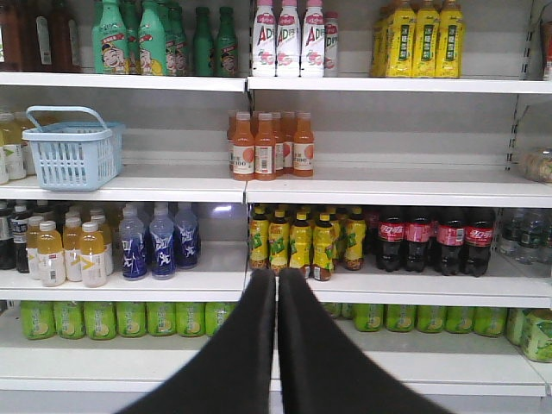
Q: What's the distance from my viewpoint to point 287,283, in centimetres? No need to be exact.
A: ~10cm
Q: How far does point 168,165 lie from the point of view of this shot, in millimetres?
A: ~1460mm
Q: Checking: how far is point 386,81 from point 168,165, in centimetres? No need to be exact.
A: ~78cm
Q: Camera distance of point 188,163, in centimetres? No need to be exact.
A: ~147cm
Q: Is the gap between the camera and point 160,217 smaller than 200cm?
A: yep
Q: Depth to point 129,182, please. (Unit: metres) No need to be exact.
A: ~1.22m
